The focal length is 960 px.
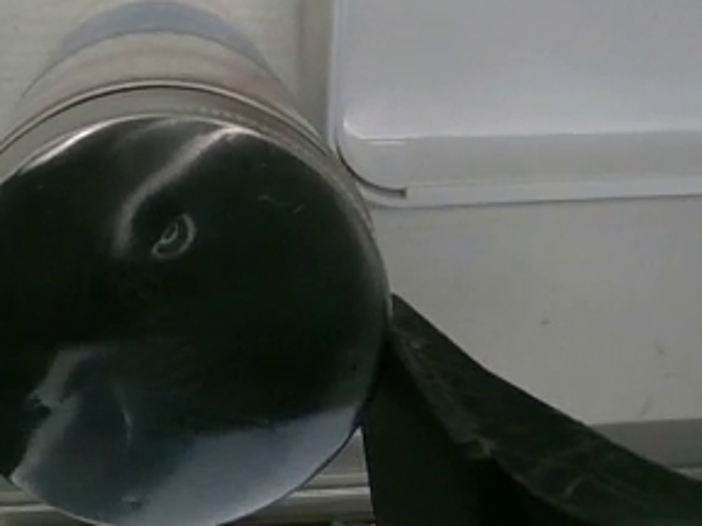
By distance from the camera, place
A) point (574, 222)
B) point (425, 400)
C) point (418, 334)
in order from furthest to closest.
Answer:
point (574, 222) → point (418, 334) → point (425, 400)

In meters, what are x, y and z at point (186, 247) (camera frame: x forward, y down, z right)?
(0.112, -0.002, -0.020)

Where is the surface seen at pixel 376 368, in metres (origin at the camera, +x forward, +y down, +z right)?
(0.119, 0.013, 0.003)

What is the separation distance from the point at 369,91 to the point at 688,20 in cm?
8.8

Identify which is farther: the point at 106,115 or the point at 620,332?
the point at 620,332

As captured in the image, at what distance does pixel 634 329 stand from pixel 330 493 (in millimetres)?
106

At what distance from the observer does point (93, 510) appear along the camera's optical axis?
0.408ft

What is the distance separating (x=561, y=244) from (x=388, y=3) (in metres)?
0.090

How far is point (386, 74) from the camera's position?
0.256 metres

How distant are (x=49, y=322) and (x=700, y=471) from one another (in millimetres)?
273

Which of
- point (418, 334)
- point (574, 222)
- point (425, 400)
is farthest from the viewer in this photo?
point (574, 222)

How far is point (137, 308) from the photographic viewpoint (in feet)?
0.373

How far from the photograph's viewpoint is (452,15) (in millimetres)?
254

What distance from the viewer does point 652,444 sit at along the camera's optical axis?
326 mm

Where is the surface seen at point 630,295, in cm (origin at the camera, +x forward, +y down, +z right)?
(30.3, 0.9, 8.2)

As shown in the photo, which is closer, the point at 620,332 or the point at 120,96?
the point at 120,96

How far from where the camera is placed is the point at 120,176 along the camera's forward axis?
0.108 meters

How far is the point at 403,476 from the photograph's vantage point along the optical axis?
9.6cm

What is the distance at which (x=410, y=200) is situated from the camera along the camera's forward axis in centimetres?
23.5

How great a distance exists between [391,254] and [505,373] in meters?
0.056

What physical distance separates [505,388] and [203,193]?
40 millimetres

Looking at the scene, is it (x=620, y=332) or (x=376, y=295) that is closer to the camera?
(x=376, y=295)

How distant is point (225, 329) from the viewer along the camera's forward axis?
0.117 meters
